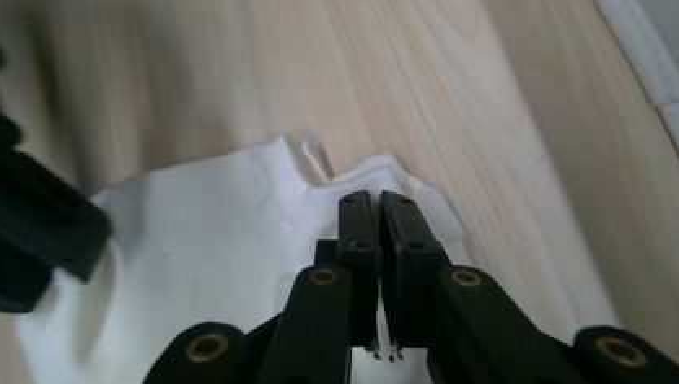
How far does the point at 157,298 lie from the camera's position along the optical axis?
0.134 m

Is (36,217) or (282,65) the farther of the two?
(282,65)

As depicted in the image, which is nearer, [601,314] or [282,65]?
[601,314]

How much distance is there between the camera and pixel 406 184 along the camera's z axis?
123 millimetres

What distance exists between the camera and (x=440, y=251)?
0.226 feet

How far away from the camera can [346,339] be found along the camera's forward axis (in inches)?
2.03

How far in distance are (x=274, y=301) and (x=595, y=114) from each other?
5.06 inches

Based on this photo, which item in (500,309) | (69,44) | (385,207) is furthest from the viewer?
(69,44)

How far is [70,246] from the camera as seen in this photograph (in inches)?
4.20

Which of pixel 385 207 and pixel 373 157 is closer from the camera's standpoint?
pixel 385 207

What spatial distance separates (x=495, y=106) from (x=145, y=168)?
0.469 ft

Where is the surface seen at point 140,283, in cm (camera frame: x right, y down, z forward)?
(-7.6, 3.5, 13.5)

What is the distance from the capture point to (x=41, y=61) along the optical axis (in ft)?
0.571

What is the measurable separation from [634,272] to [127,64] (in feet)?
0.708

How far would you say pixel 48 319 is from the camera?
0.124 metres

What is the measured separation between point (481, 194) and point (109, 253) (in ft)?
0.462

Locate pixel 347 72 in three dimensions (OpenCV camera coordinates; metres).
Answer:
(0.003, -0.048, 0.142)

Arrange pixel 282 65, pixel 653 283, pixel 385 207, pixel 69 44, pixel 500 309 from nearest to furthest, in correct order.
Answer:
pixel 500 309 < pixel 385 207 < pixel 653 283 < pixel 282 65 < pixel 69 44

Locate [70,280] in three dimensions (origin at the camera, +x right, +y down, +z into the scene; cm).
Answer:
(-9.8, 3.3, 12.8)

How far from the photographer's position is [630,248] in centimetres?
11.2

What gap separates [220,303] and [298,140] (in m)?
0.069

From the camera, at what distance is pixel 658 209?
0.368 feet

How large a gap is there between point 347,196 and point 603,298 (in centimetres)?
8.8
